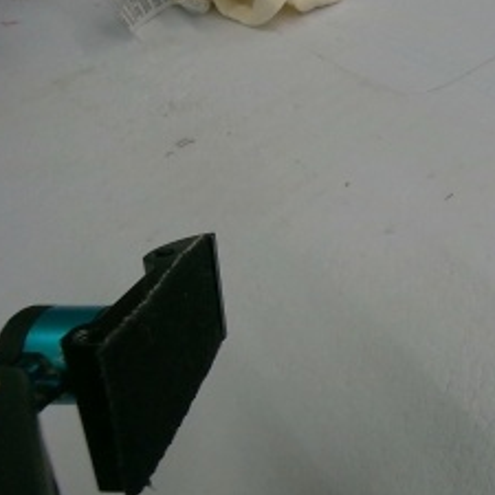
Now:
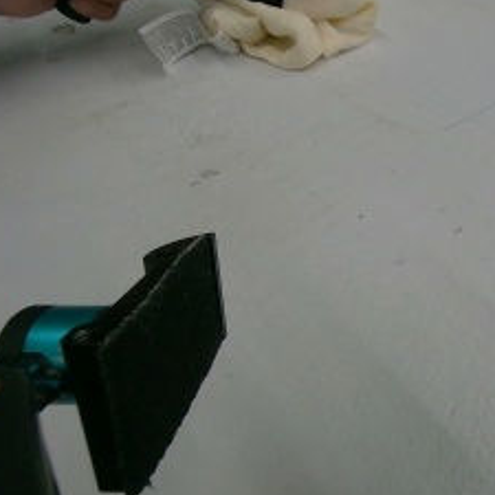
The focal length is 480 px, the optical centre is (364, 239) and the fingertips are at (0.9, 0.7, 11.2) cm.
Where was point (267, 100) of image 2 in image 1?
[242, 62]
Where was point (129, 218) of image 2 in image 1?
[101, 192]
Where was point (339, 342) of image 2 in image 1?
[329, 316]
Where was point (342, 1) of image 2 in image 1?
out of view
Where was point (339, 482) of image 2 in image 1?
[334, 462]
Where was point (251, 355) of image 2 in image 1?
[238, 332]
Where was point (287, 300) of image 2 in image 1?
[273, 274]
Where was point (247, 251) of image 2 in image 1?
[229, 224]
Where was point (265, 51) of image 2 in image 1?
[237, 11]
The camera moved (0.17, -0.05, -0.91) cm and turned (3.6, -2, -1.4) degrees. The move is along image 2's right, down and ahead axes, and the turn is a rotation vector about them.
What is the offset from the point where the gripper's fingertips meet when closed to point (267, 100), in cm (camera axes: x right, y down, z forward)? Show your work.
Match in image 1: (242, 62)
Lens distortion: small
With the camera's turn undone = (242, 62) rotated by (-3.6, 2, 1.4) degrees = (266, 94)
Shift in y = 94 - 100 = -6 px, too small to triangulate
Estimated depth: about 28.9 cm
Right of the camera = (x - centre x) * depth / focal length = (267 - 364) * 28.9 / 480 = -5.8 cm
Down from the camera = (y - centre y) * depth / focal length = (100 - 239) * 28.9 / 480 = -8.4 cm
From the fingertips = (right, down, depth) - fingertips = (-5.8, -8.4, 28.9) - (0.9, 0.7, 11.2) = (-6.7, -9.1, 17.7) cm
If I closed now, would that point be between the fingertips? no
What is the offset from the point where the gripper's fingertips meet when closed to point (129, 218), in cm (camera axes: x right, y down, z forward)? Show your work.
Match in image 1: (101, 192)
Lens distortion: small
With the camera's turn undone = (101, 192) rotated by (-3.6, 2, 1.4) degrees = (124, 217)
Shift in x = 124 - 129 = -5 px, too small to triangulate
Estimated depth: about 21.7 cm
Right of the camera = (x - centre x) * depth / focal length = (129 - 364) * 21.7 / 480 = -10.6 cm
Down from the camera = (y - centre y) * depth / focal length = (218 - 239) * 21.7 / 480 = -0.9 cm
From the fingertips = (right, down, depth) - fingertips = (-10.6, -0.9, 21.7) - (0.9, 0.7, 11.2) = (-11.5, -1.6, 10.5) cm
If I closed now, would that point be between the fingertips? no
